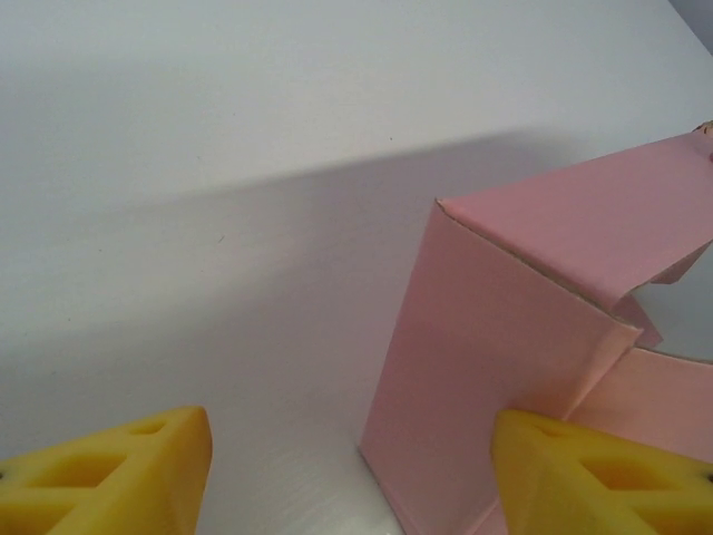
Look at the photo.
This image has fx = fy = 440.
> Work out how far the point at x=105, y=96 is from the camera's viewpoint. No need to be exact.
I'd say 167 mm.
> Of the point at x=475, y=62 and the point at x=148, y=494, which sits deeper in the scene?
The point at x=475, y=62 is farther.
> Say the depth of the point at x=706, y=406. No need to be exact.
84 mm.
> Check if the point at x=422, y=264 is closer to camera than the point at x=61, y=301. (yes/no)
yes
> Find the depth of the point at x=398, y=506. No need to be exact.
About 139 mm from the camera.
